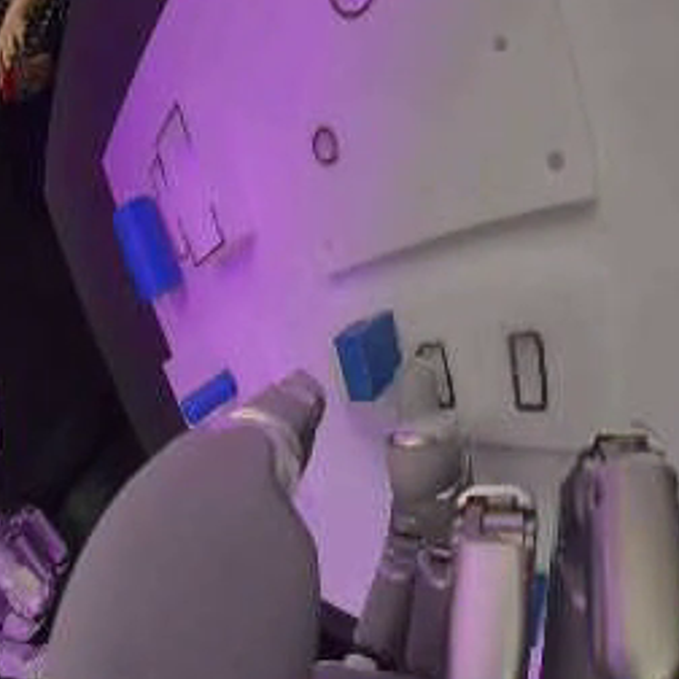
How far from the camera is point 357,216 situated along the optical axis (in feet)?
0.48

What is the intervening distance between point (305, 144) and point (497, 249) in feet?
0.28

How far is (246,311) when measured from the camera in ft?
0.72

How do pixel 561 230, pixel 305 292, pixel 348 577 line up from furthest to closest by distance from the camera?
pixel 348 577 → pixel 305 292 → pixel 561 230

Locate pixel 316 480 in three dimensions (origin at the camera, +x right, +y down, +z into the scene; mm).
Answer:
(-15, 73, 231)

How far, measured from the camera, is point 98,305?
0.44 metres

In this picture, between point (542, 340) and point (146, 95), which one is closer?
point (542, 340)

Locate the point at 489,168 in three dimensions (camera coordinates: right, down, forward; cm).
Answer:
(4.6, -4.5, 11.0)

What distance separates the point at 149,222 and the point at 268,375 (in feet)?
0.42

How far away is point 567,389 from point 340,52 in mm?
128

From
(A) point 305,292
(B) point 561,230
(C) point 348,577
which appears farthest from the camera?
(C) point 348,577

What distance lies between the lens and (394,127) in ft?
0.42

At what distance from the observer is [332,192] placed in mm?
152

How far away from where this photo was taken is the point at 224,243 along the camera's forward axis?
0.618ft

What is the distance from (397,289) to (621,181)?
0.09m

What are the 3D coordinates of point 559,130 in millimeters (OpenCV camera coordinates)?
(63, -53, 94)

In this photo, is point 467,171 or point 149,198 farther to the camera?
point 149,198

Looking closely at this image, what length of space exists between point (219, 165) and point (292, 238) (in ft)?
0.20

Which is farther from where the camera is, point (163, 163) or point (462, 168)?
point (163, 163)

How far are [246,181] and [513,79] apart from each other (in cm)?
13.1

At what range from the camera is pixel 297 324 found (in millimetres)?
194

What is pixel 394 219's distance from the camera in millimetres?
137

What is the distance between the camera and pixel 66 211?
0.43 metres
